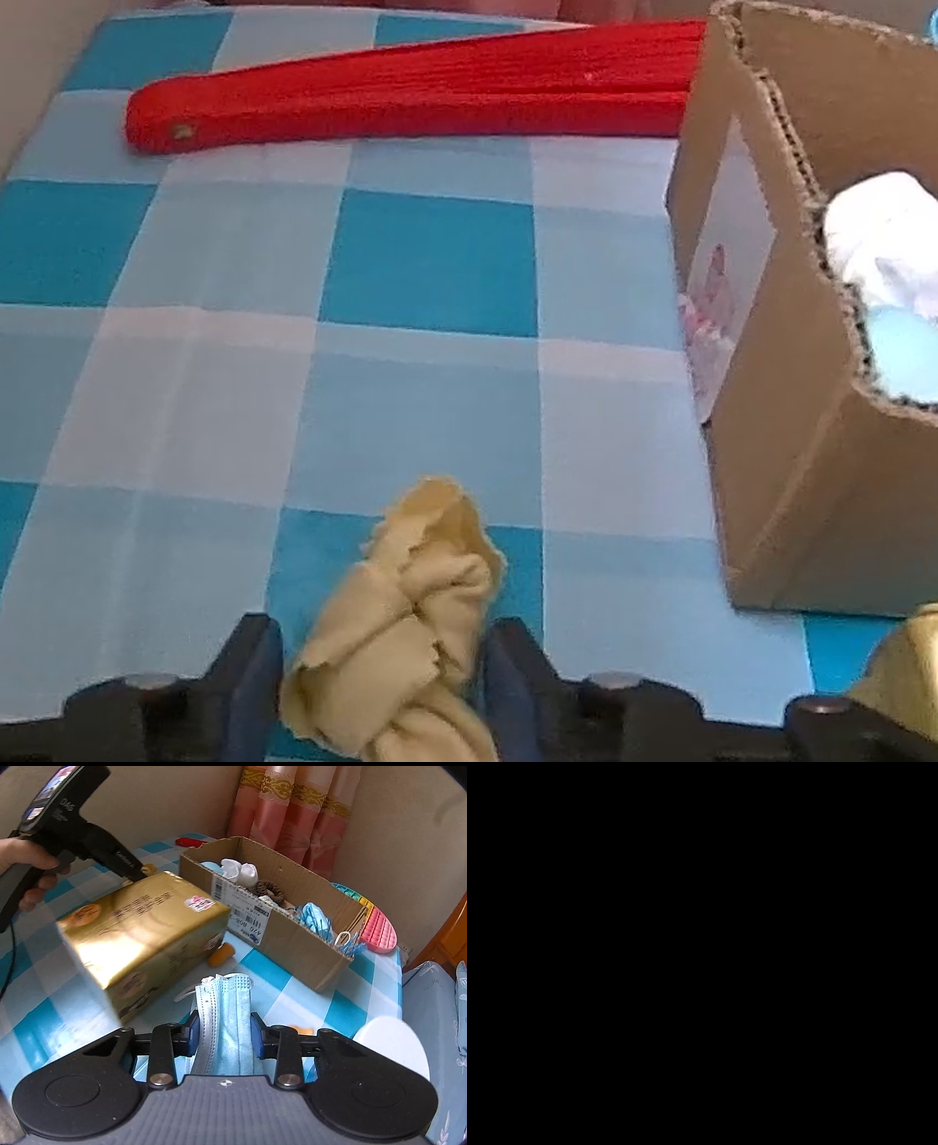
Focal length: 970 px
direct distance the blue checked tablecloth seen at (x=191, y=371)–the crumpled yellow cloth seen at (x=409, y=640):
108 millimeters
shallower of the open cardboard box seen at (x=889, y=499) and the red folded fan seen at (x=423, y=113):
the open cardboard box
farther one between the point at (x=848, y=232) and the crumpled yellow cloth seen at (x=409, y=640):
the point at (x=848, y=232)
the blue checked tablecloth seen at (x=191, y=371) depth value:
227 millimeters
